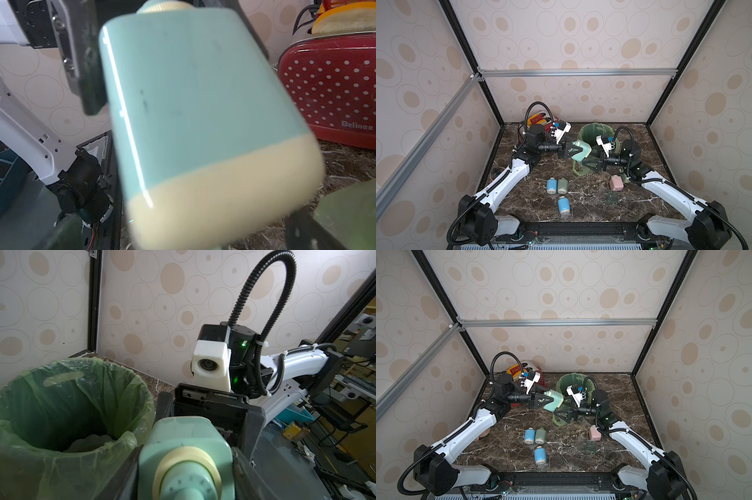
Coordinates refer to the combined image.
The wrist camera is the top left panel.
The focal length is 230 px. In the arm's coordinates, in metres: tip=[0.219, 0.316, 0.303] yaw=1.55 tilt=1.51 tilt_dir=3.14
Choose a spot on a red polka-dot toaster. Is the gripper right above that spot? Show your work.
Red polka-dot toaster: pixel (374, 89)
Where the gripper would land: (187, 225)
Error right in the picture ≈ 0.239 m
Error up in the picture ≈ 0.244 m
Picture right, in the arm's axes = (cos(yaw), sin(yaw)) = (cos(1.55), sin(1.55)) = (0.021, 1.000)
Picture up, in the arm's axes = (-sin(yaw), cos(yaw)) = (-1.000, 0.021)
Move = error right * picture right + error up * picture up = 0.239 * (0.021, 1.000) + 0.244 * (-1.000, 0.021) = (-0.239, 0.244) m
New position = tip + move = (0.219, 0.316) + (-0.239, 0.244) = (-0.020, 0.560) m
Length of the move = sqrt((-0.239)^2 + 0.244^2) = 0.342 m
Lined up (within 0.02 m)? 0.342 >= 0.02, so no
